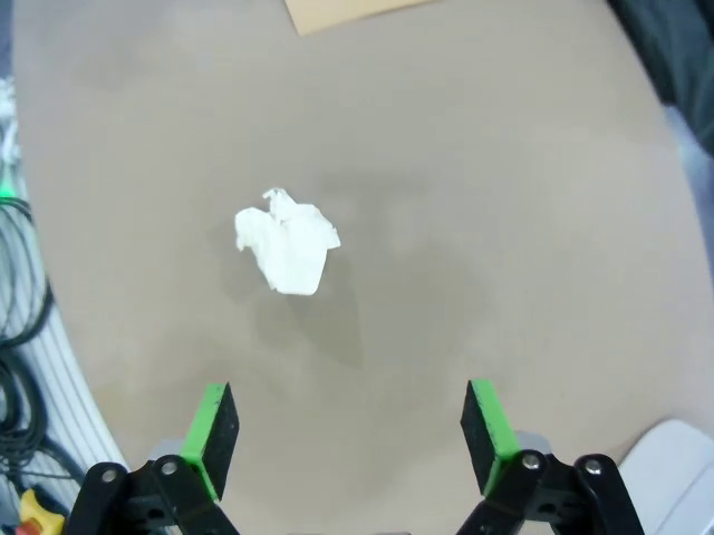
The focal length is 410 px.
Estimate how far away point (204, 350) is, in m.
0.303
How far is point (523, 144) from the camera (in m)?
0.289
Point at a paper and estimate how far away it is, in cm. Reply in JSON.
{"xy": [291, 239], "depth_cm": 25.6}
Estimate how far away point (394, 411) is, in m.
0.304
